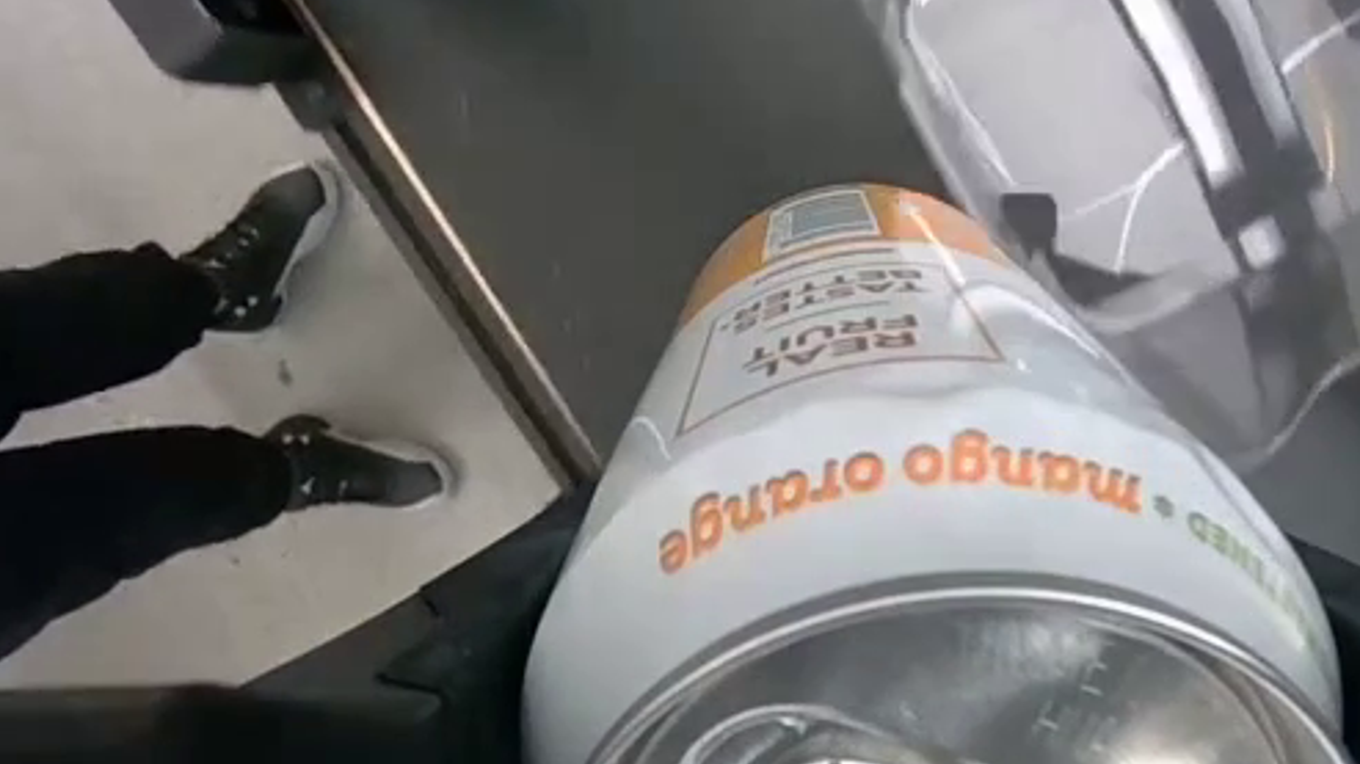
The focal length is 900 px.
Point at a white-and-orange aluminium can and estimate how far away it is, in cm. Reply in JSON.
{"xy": [936, 583], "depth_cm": 5.8}
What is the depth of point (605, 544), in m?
0.071
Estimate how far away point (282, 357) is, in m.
1.189
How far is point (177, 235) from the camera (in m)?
1.168
